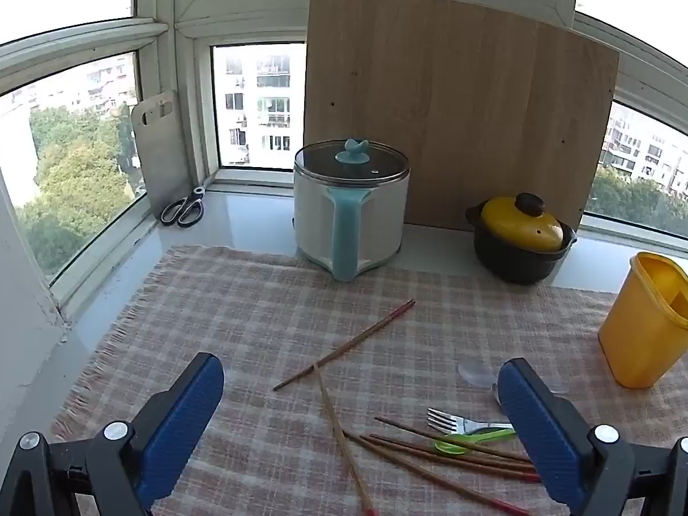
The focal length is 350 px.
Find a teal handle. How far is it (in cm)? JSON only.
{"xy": [347, 199], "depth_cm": 41.6}
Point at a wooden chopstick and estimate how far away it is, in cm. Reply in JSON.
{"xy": [357, 339], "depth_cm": 41.1}
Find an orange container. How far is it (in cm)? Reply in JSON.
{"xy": [643, 342], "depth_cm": 31.7}
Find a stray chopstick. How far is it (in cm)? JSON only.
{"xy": [370, 511], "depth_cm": 24.7}
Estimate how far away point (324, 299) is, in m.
0.469
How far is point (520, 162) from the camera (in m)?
0.553
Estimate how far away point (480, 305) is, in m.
0.476
